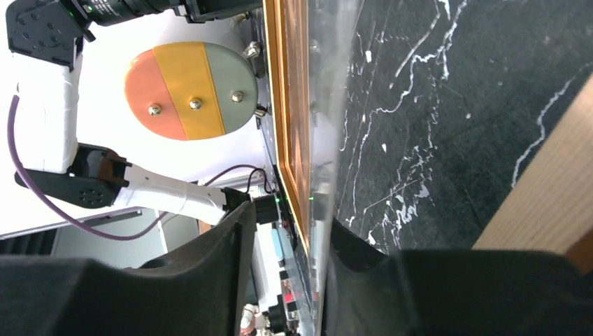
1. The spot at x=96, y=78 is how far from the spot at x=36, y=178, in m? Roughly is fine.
0.32m
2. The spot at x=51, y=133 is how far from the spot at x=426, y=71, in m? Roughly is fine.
0.48m
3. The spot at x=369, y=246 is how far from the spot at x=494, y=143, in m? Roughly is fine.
0.05m
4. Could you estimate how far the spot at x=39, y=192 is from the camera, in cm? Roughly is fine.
43cm
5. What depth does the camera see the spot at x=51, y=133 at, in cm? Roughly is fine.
40cm
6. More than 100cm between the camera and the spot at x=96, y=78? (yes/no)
no
